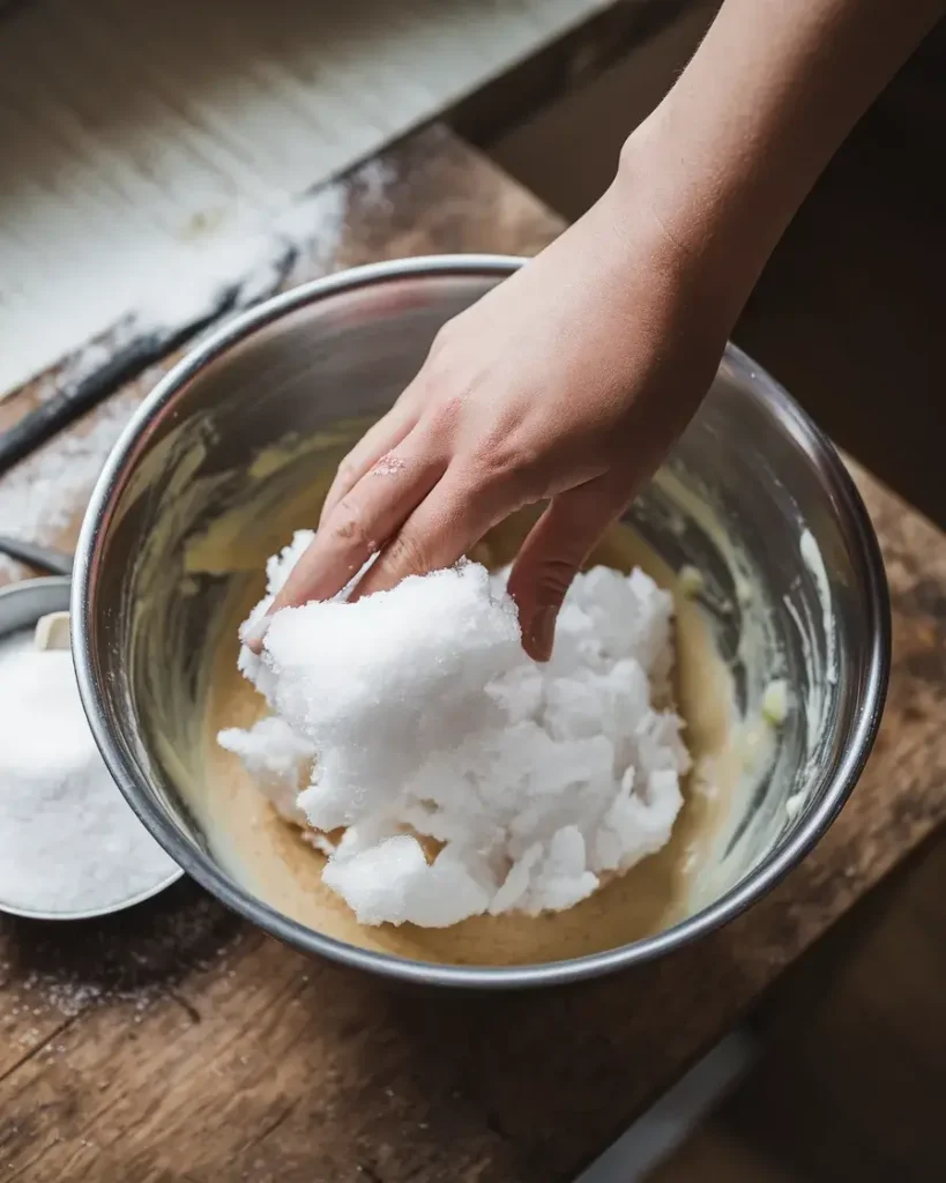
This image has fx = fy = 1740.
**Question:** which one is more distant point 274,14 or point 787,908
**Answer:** Point 274,14

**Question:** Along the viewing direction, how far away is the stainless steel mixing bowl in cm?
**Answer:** Roughly 59.1 centimeters

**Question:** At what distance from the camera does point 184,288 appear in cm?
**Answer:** Roughly 64.6 centimeters

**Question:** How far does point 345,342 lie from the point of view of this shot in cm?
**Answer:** Roughly 57.7 centimeters

